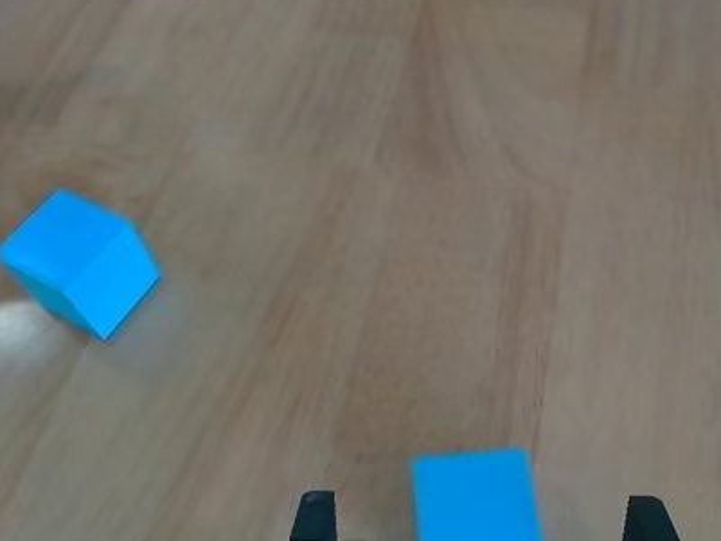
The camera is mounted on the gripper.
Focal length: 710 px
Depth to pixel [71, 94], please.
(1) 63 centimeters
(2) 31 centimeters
(2) 31 centimeters
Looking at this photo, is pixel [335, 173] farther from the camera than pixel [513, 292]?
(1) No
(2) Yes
(2) Yes
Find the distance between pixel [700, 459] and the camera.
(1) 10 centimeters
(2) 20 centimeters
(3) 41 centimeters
(2) 20 centimeters
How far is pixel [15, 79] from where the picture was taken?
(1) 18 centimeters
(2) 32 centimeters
(2) 32 centimeters
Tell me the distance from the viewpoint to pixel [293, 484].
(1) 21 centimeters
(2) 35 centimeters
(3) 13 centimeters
(1) 21 centimeters
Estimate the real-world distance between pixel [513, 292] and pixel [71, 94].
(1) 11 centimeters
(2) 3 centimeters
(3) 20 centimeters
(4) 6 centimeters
(3) 20 centimeters
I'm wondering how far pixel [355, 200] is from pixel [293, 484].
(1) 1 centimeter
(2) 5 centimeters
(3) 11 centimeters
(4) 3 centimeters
(3) 11 centimeters
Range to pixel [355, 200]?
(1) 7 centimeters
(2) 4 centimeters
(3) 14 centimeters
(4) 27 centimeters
(4) 27 centimeters
